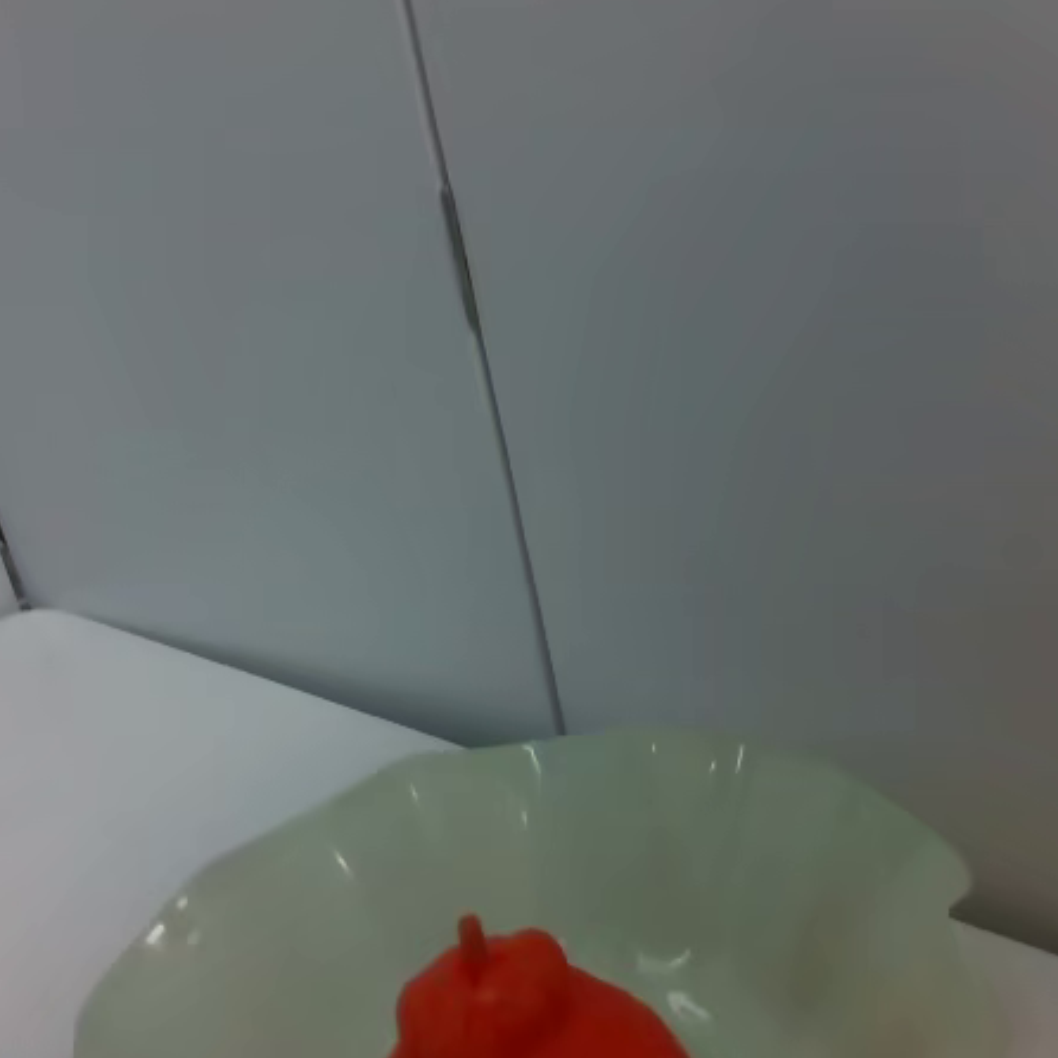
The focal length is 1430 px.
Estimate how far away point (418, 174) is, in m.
0.47
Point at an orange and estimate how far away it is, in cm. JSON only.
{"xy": [518, 1042], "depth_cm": 29.4}
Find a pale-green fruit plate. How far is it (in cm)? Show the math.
Position in the image: (793, 852)
Edge pixels: (153, 922), (947, 922)
Span in pixels = 947 - 153 = 794 px
True span: about 21.5 cm
Distance = focal length * true span / span in pixels = 1430 * 21.5 / 794 = 38.7 cm
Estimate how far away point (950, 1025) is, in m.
0.35
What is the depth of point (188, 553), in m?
0.67
